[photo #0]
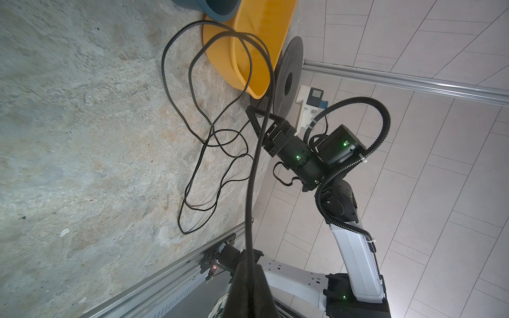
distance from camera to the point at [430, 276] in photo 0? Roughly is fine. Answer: 26 inches
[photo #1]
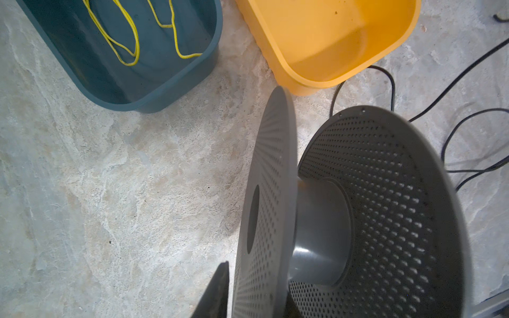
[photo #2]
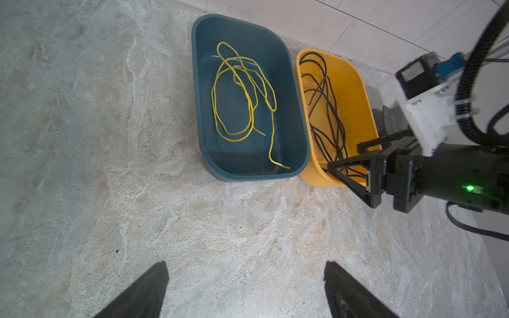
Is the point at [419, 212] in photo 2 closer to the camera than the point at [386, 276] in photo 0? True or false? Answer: true
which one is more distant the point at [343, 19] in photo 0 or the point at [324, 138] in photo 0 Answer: the point at [343, 19] in photo 0
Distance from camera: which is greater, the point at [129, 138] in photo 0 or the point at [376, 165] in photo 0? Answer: the point at [376, 165] in photo 0
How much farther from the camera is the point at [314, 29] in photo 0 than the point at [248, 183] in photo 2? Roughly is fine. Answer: 14 inches
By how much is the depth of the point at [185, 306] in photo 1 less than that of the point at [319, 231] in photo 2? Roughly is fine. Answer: 2 inches
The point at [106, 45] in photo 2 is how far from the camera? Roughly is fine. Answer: 11 inches
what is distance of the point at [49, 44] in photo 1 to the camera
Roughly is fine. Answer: 7 inches
